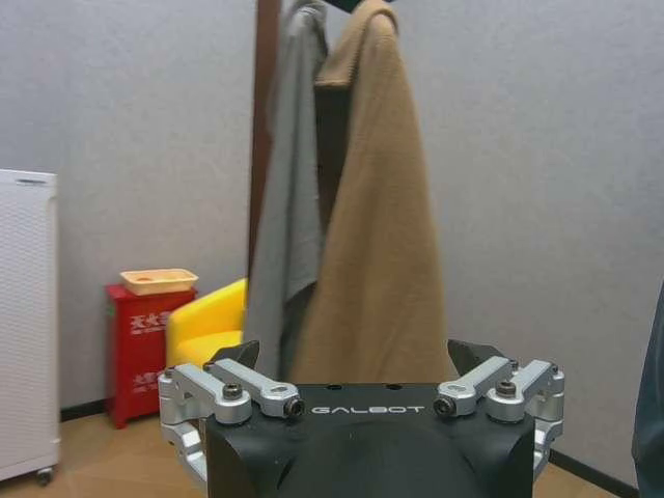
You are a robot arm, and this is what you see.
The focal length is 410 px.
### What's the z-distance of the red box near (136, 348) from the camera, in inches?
68.2 inches

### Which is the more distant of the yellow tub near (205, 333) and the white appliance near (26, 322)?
the yellow tub

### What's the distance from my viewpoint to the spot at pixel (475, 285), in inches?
73.9 inches

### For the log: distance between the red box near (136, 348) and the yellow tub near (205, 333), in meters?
0.291 meters

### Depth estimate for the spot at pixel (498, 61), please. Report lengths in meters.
1.775 meters

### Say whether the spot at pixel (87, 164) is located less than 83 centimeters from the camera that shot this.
no

